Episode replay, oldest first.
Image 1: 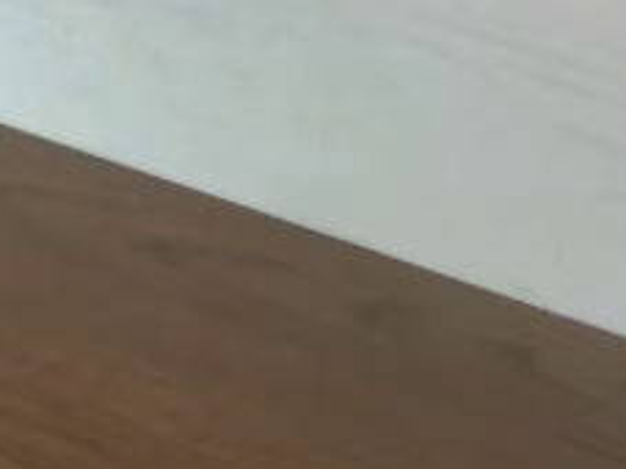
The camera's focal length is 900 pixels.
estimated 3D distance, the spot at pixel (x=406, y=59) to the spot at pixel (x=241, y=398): 27.8 cm
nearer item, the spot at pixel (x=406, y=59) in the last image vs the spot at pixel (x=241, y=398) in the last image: the spot at pixel (x=241, y=398) in the last image
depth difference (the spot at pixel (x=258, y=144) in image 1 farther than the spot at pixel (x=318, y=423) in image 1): 20.1 cm
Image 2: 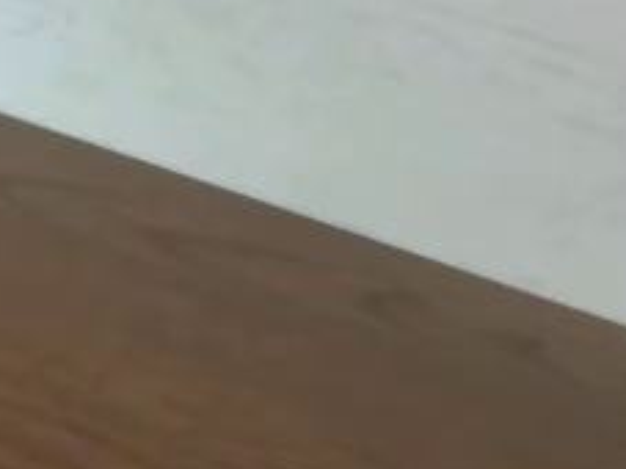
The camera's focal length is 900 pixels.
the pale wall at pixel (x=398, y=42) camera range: 61.5 cm
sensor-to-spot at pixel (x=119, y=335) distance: 44.9 cm
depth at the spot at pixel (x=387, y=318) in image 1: 57.7 cm
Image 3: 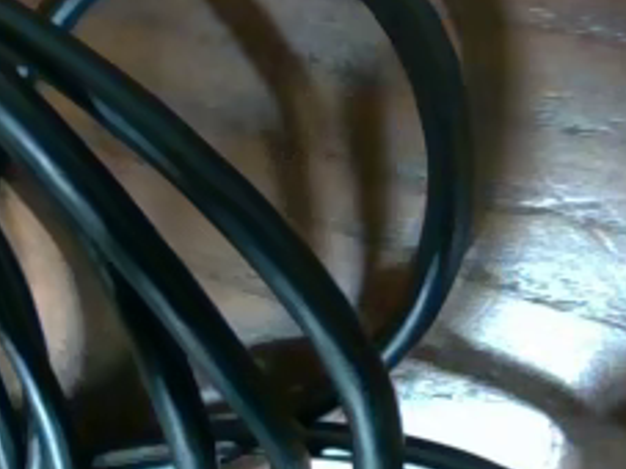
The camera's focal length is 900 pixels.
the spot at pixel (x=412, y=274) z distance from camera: 10.0 cm
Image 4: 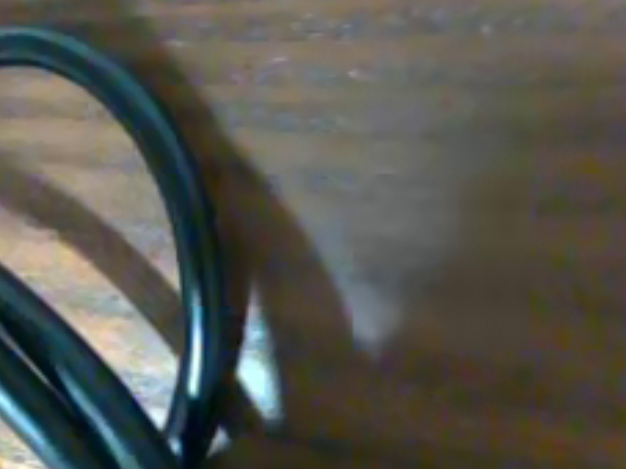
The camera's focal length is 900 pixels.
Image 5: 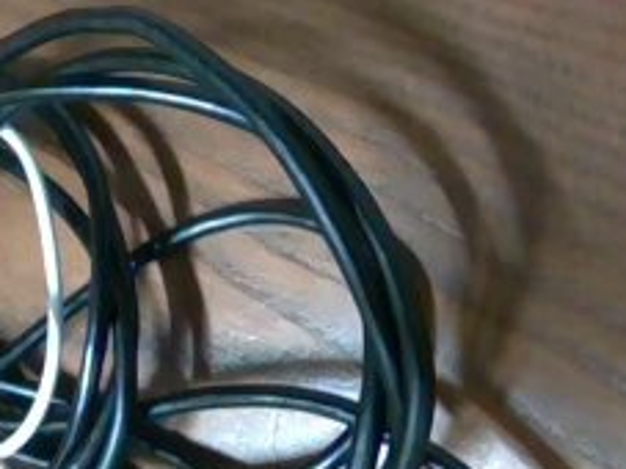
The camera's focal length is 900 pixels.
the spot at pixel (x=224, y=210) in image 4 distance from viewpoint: 9.1 cm
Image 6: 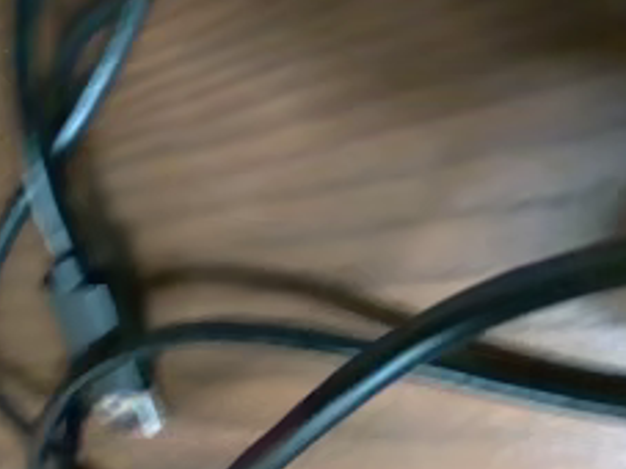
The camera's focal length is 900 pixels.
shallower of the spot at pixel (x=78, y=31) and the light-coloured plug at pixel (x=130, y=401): the spot at pixel (x=78, y=31)
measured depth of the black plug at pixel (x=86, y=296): 16.3 cm
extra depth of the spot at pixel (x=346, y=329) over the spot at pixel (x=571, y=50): 3.4 cm
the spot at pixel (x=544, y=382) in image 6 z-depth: 12.8 cm
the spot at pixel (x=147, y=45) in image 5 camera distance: 19.5 cm
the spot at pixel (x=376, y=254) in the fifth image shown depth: 14.3 cm
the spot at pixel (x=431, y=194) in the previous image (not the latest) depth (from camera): 17.2 cm
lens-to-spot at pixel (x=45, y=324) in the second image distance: 43.4 cm
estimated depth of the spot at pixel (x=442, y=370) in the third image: 10.7 cm
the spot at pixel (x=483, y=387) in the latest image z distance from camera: 13.4 cm
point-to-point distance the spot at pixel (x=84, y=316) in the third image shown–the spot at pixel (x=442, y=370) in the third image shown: 5.2 cm
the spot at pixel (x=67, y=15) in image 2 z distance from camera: 62.9 cm
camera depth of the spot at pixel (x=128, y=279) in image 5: 18.0 cm
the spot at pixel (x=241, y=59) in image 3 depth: 10.2 cm
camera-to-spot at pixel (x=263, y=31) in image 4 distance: 8.8 cm
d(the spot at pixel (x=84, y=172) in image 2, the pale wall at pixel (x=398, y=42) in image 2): 22.7 cm
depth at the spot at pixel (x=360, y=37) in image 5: 18.0 cm
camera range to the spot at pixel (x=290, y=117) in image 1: 63.8 cm
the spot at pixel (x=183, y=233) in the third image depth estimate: 11.4 cm
